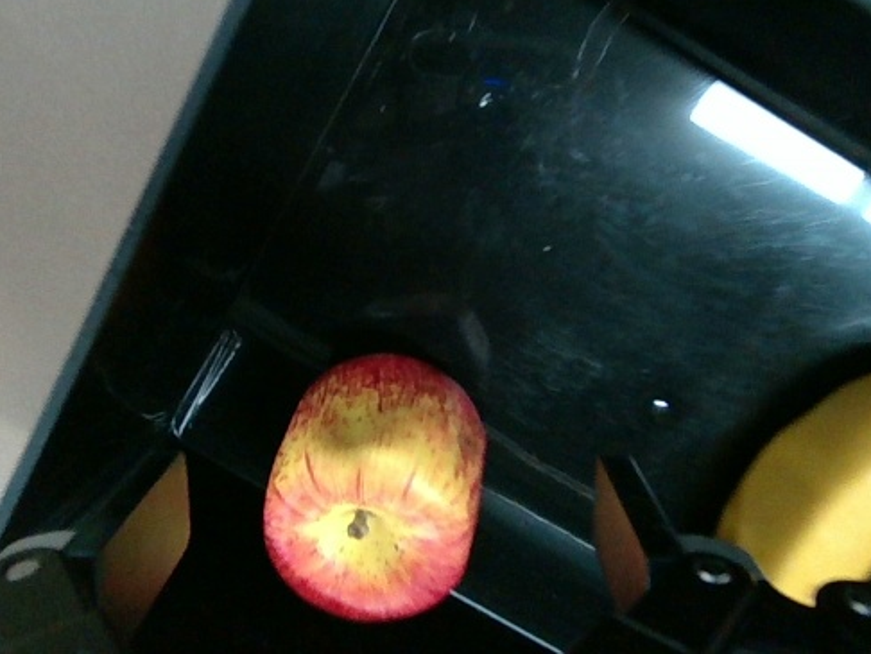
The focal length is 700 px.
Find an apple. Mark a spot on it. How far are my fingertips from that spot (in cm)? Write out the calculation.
Where the fingertips would meet: pixel (390, 494), depth ~ 16.4 cm
Apple: pixel (375, 486), depth ~ 19.4 cm
Ahead = object depth - fingertip depth = 19.4 - 16.4 = 3.0 cm
Right of the fingertips ~ -0.6 cm
Down from the fingertips ~ 0.9 cm
Total distance = sqrt(ahead**2 + right**2 + down**2) = sqrt(3.0**2 + (-0.6)**2 + 0.9**2) = 3.2 cm
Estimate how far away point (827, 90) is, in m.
0.189
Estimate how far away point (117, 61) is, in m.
0.240
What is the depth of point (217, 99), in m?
0.138
